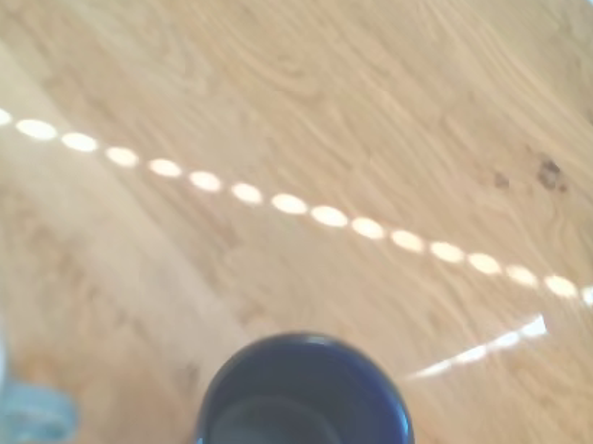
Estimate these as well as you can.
Question: Could you figure out which of the spot at (x=331, y=282) and the spot at (x=545, y=106) is farther away?
Answer: spot at (x=545, y=106)

Question: Straight-line distance, the spot at (x=154, y=317) to the spot at (x=496, y=142) (cm)? Number only.
Answer: 28

Question: what is distance of the spot at (x=154, y=317) to the camera
Answer in cm. Number only.
Answer: 48

Question: Depth to the spot at (x=443, y=187), please. Answer in cm. Number only.
Answer: 58

Question: Which is closest to the camera between the spot at (x=496, y=142) and the spot at (x=359, y=288)?
Answer: spot at (x=359, y=288)

Question: how far the spot at (x=545, y=106) from the spot at (x=331, y=282)
Answer in cm. Number only.
Answer: 23

Question: How far off is the spot at (x=88, y=185) from the spot at (x=359, y=288) (cm)? Number only.
Answer: 17

Question: Looking at this photo, what's the depth of the spot at (x=88, y=185) (cm)? Number only.
Answer: 51

